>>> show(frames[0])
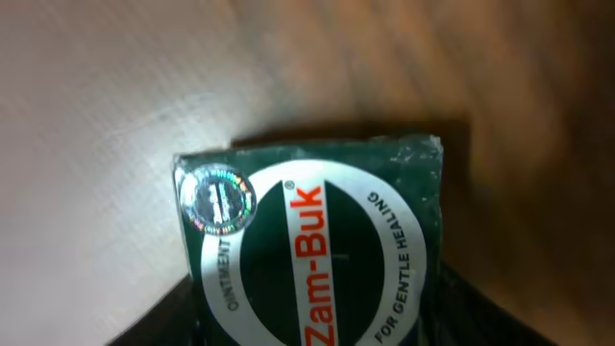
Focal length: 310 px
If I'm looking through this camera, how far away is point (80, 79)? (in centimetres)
About 10.1 cm.
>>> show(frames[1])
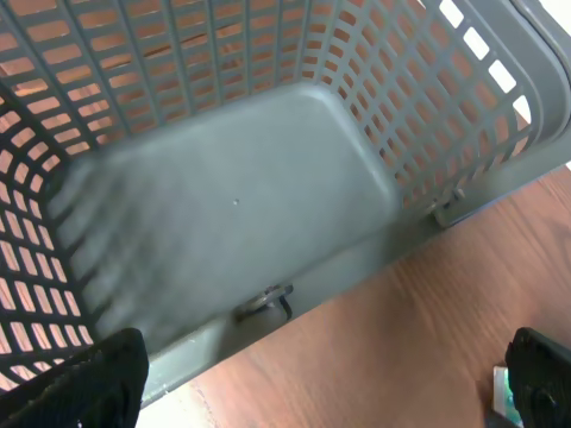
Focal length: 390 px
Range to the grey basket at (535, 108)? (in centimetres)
25.8 cm.
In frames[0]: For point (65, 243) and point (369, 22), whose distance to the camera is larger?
Point (65, 243), by depth.
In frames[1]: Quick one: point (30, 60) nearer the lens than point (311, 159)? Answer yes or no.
yes
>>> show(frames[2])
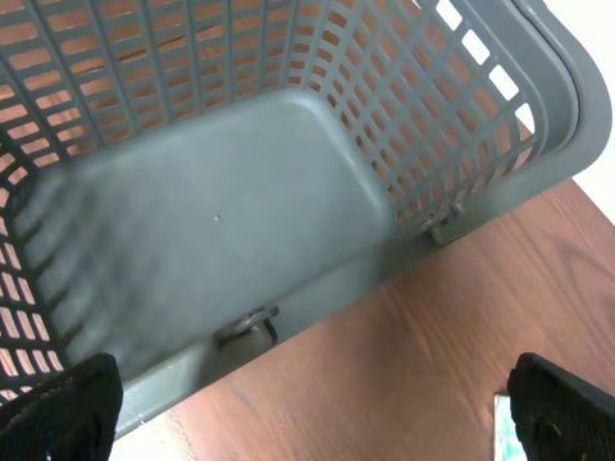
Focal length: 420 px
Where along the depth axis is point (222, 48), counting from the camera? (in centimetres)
Point (222, 48) sits about 39.8 cm away.
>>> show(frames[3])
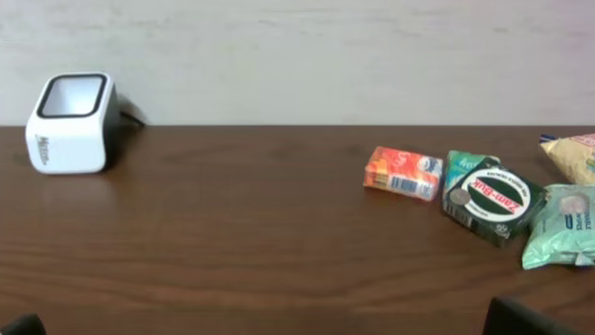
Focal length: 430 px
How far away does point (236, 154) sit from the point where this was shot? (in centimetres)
The depth is 54.0 cm.
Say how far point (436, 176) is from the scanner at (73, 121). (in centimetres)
39.9 cm or so.
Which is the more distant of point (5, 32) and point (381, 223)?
Point (5, 32) lies farther out.
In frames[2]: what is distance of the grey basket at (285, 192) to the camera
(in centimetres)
Its depth is about 47.2 cm.
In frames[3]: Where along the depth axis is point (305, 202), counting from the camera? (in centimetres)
Around 44.8 cm.
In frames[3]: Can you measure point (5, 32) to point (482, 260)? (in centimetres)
The distance is about 63.2 cm.
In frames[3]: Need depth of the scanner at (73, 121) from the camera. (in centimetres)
About 46.4 cm from the camera.
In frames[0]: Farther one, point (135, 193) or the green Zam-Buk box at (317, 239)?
My answer is point (135, 193).
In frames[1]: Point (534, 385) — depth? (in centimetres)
The depth is 7.5 cm.
